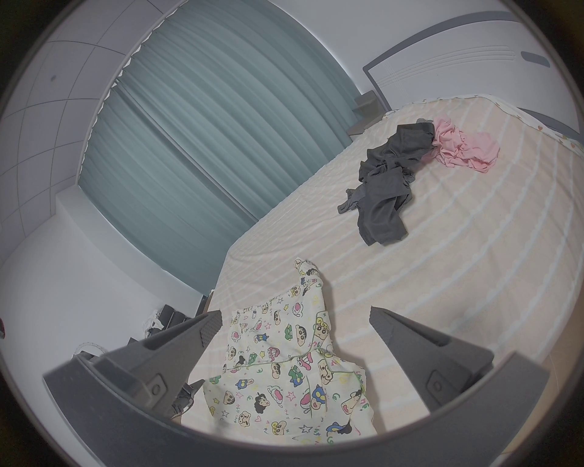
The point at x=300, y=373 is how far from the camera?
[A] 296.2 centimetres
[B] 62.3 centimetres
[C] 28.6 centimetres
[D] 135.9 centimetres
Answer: [C]
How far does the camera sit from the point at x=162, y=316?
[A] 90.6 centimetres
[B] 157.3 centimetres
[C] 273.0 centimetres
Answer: [B]
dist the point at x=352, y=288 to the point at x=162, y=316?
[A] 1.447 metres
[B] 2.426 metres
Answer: [B]
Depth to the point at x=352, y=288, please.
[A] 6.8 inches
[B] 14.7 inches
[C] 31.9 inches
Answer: [B]
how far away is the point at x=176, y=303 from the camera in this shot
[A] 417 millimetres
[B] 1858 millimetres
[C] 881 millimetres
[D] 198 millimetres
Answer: [B]
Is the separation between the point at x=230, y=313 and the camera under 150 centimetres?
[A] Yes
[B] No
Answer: [A]
